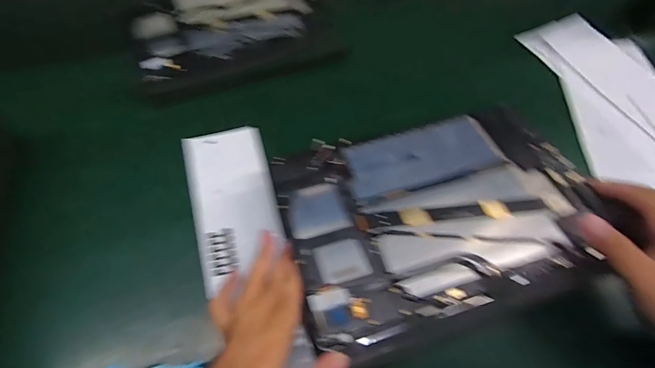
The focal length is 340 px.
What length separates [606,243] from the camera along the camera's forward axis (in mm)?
248

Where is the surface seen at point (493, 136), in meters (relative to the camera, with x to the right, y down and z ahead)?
(0.149, -0.043, 0.322)

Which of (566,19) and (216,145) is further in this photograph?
(566,19)

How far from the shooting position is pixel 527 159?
1.008 feet

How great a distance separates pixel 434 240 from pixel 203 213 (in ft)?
0.669

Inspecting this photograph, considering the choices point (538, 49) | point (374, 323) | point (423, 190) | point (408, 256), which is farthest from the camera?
point (538, 49)

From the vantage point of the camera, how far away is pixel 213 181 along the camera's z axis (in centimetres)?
33.1

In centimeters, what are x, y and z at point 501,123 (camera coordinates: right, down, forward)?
(15.9, -5.6, 32.8)

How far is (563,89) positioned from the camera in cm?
40.8

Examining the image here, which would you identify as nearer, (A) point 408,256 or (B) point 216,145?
(A) point 408,256

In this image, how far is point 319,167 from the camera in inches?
11.40

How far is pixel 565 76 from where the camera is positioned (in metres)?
0.420

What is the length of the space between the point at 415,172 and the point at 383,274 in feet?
0.308

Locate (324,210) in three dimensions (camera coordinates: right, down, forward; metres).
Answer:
(-0.004, 0.021, 0.269)

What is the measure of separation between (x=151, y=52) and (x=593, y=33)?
546mm

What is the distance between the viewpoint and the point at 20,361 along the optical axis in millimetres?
270

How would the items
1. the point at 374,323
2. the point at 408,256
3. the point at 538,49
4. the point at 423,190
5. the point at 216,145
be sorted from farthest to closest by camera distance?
the point at 538,49
the point at 216,145
the point at 423,190
the point at 408,256
the point at 374,323

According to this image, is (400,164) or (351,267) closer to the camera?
(351,267)

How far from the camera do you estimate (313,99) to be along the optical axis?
389 millimetres

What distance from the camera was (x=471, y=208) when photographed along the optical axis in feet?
0.921

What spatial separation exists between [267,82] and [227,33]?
0.082 meters

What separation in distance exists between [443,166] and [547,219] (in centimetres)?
8.6

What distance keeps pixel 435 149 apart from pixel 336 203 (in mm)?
105
